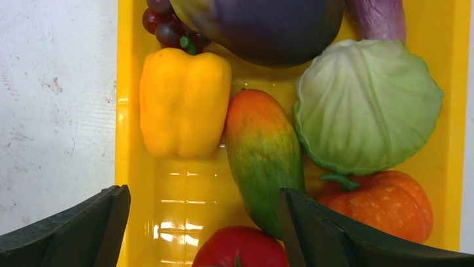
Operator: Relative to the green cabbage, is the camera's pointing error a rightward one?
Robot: no
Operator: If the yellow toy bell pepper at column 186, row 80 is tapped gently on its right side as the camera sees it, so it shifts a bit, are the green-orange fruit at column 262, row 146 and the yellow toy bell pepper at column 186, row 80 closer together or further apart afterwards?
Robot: further apart
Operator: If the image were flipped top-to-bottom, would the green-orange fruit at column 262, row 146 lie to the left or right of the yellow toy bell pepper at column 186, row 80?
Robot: right
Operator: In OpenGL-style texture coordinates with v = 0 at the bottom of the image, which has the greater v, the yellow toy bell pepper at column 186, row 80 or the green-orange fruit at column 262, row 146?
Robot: the yellow toy bell pepper
